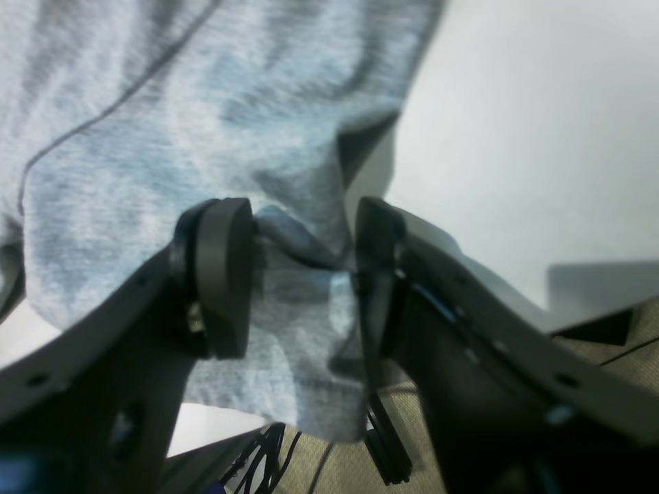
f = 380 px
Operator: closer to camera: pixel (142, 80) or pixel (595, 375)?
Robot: pixel (595, 375)
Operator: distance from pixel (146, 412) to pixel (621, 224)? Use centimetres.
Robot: about 12.1 cm
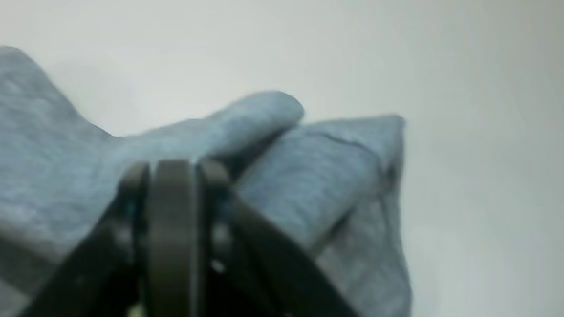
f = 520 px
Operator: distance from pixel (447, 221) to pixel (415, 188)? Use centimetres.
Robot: about 2.3 cm
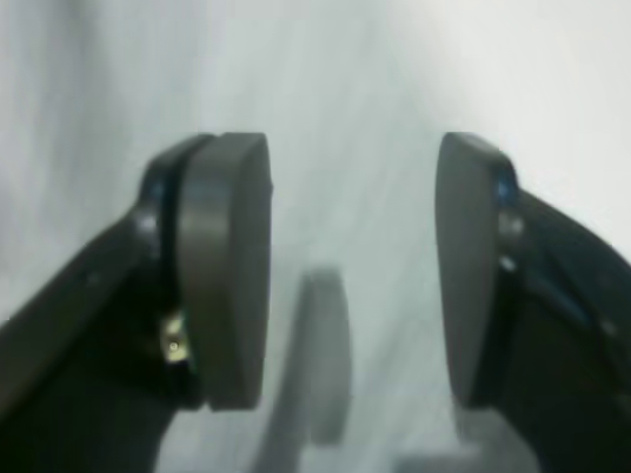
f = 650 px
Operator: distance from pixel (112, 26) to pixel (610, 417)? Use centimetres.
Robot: about 18.7 cm
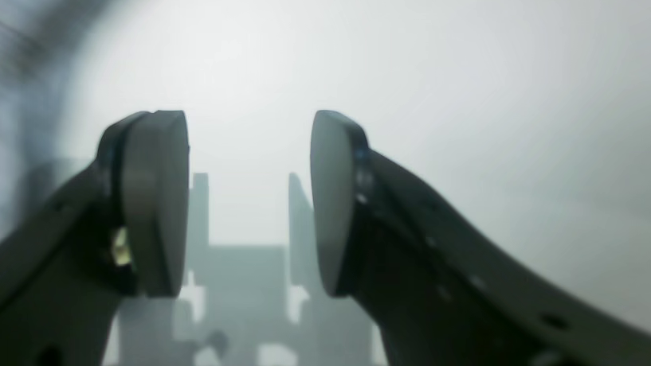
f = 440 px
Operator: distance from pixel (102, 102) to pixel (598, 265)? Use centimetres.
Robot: about 23.7 cm
